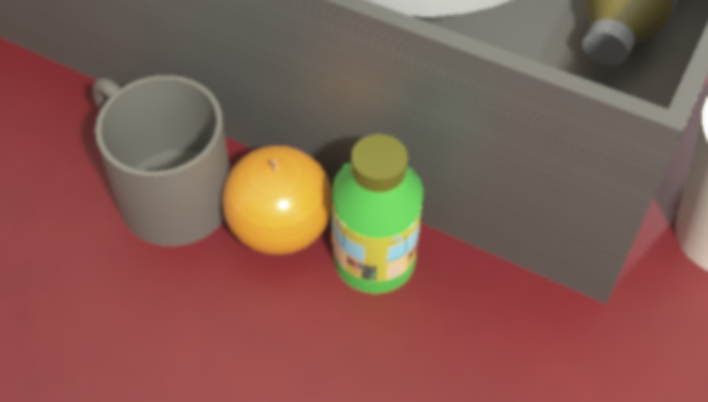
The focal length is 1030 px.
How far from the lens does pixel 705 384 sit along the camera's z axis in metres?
0.615

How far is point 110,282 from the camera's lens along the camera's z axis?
642 millimetres

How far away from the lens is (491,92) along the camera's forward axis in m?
0.541

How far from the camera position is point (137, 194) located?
0.612 metres

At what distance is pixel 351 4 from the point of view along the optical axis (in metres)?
0.544

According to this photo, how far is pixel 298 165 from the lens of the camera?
62.1 cm

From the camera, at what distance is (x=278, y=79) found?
624mm
